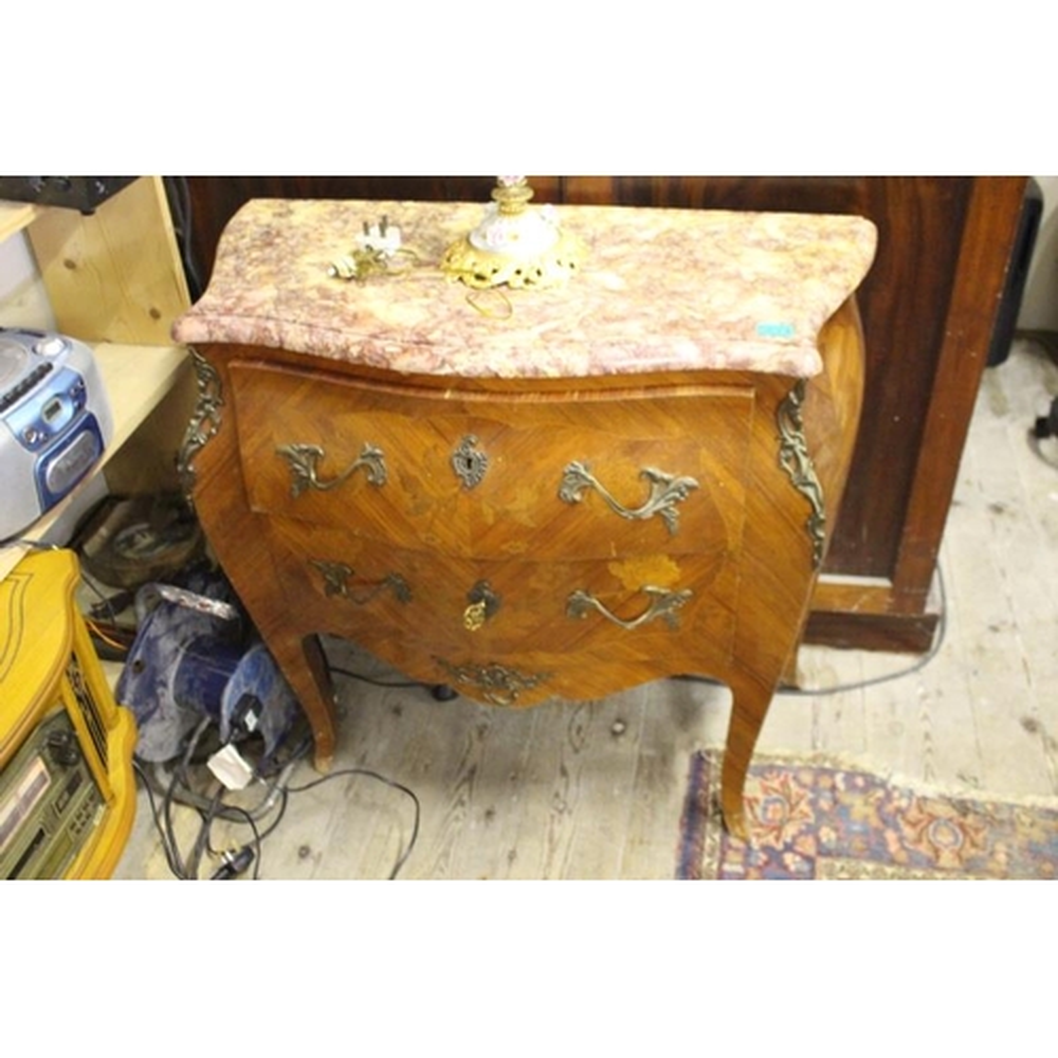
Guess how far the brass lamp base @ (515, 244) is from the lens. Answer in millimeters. 2247 millimeters, roughly.
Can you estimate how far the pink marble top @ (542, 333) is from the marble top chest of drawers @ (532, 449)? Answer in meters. The distance is about 0.135 meters.
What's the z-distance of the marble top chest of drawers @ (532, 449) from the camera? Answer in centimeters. Depth: 218.5 centimeters.
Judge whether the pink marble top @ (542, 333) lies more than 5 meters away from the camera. No.
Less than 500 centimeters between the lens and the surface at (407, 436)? Yes.
